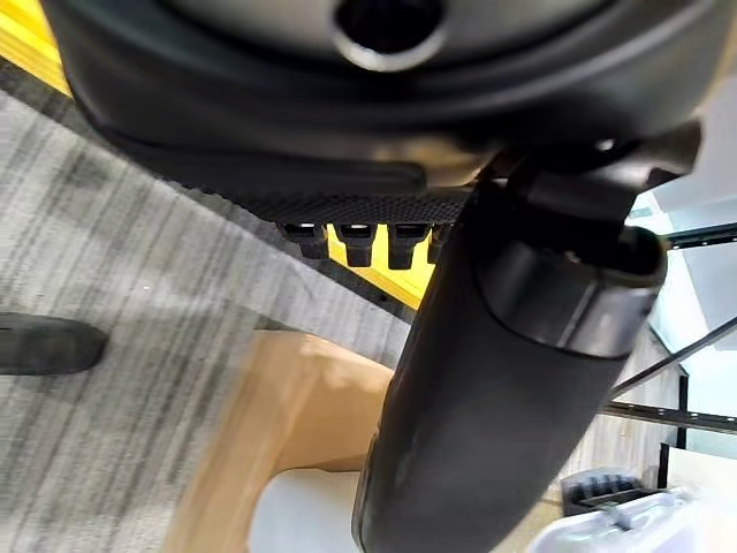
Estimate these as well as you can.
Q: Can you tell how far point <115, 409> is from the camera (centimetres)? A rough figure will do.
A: 45 cm.
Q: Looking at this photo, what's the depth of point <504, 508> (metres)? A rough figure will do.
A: 0.07 m.
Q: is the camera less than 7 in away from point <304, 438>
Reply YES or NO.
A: NO.
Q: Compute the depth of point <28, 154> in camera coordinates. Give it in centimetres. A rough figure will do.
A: 40 cm.
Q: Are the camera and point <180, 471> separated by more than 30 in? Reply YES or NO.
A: NO.
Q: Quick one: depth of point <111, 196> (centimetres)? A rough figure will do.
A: 45 cm.
